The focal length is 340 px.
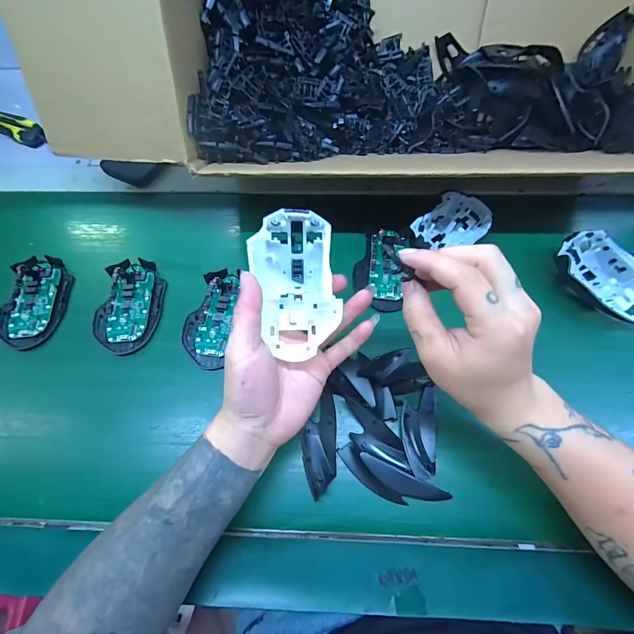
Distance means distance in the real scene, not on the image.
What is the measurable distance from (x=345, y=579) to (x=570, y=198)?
1.801ft

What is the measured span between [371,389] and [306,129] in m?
0.279

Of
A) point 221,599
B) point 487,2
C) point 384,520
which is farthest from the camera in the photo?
point 487,2

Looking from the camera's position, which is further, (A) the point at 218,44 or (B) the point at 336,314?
(A) the point at 218,44

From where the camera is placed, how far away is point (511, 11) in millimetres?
412

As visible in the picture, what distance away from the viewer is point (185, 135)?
0.327 metres

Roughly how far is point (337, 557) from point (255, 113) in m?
0.429

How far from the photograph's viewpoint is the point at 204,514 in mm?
247

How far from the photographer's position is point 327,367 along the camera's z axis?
0.288 meters

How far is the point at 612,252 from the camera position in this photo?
374 mm

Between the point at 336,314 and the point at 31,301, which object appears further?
the point at 31,301

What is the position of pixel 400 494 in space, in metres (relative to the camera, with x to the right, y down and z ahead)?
(0.075, 0.160, 0.305)

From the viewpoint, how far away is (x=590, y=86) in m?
0.393

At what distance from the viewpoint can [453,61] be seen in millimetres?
437

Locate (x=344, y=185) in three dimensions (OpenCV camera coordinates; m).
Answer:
(0.039, -0.187, 0.482)

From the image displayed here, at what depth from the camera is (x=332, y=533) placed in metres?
0.313

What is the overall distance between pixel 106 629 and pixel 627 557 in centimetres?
35.0

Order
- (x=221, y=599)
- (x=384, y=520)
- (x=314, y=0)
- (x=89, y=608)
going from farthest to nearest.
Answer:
1. (x=314, y=0)
2. (x=384, y=520)
3. (x=221, y=599)
4. (x=89, y=608)

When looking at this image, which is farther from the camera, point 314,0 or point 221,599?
point 314,0

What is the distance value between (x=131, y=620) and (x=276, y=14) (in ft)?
1.803

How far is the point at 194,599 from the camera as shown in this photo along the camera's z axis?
27.0cm

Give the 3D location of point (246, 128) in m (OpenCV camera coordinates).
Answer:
(-0.072, -0.191, 0.343)

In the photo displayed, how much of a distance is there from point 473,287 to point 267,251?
0.513ft
